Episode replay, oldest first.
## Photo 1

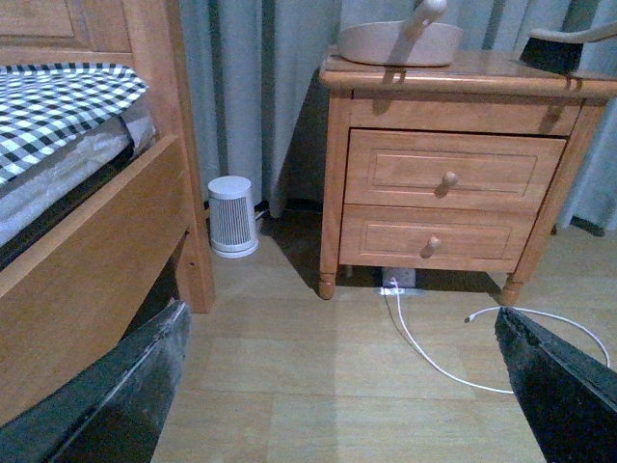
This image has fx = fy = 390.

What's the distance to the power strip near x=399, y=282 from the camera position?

939 millimetres or so.

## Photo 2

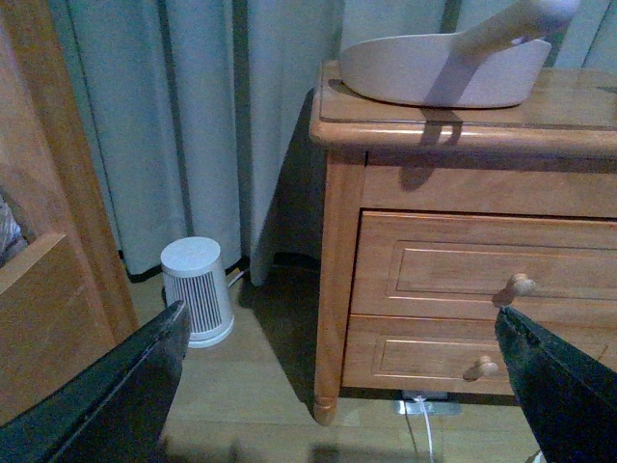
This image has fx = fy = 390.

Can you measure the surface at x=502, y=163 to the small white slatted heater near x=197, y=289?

Roughly 554 millimetres.

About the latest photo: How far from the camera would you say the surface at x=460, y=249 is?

About 418 millimetres.

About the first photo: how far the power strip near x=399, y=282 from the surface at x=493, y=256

Estimated: 223 millimetres.

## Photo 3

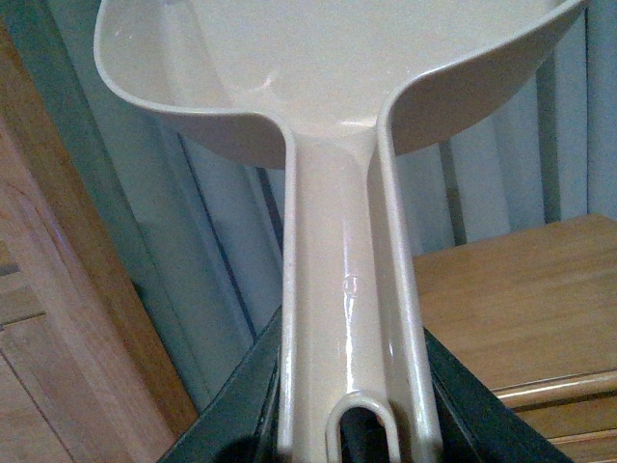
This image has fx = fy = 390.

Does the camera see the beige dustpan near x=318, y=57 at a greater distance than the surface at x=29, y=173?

no

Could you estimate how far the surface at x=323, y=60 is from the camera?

198 millimetres or so.

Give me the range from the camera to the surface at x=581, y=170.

Estimated at 753 millimetres.

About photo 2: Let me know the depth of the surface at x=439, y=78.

I'd estimate 372 millimetres.

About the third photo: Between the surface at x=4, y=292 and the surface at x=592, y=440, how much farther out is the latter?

96 millimetres.

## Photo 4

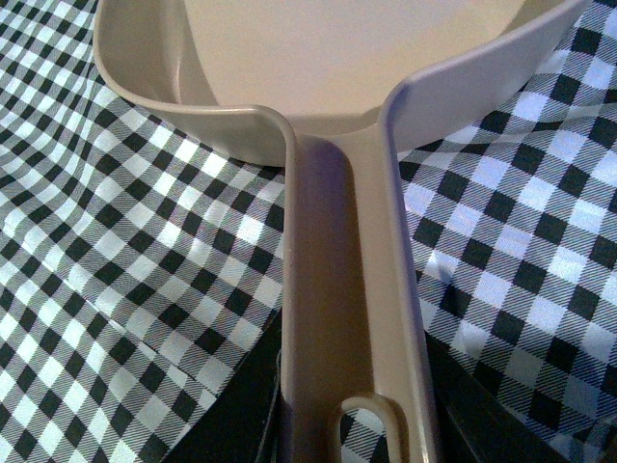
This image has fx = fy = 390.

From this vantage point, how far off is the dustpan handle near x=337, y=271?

96 millimetres.

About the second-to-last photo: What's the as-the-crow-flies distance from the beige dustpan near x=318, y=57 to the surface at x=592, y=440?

My estimate is 560 millimetres.

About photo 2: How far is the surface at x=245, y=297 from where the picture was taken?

Maybe 904 millimetres.

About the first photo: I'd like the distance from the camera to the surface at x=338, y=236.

Roughly 809 millimetres from the viewpoint.

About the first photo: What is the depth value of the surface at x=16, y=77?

521 millimetres, roughly.

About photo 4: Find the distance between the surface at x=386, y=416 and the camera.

Somewhere near 75 millimetres.

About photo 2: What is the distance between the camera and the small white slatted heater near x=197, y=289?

The small white slatted heater near x=197, y=289 sits about 719 millimetres away.

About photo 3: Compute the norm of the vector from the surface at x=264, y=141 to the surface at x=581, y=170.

They're about 844 millimetres apart.

